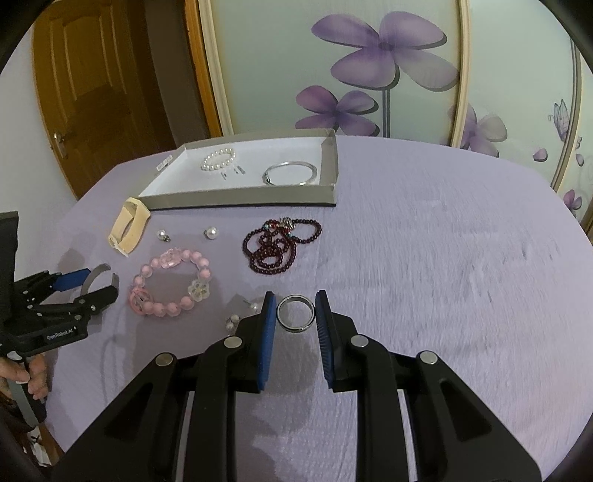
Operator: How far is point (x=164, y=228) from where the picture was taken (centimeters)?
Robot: 24.8 centimeters.
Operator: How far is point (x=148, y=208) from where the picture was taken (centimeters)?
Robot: 27.6 centimeters.
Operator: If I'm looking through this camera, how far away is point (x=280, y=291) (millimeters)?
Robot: 176 millimeters.
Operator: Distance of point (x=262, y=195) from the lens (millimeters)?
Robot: 242 millimeters.
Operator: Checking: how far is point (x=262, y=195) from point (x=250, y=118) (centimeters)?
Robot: 61.3 centimeters.
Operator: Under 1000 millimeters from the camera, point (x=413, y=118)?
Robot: Yep.
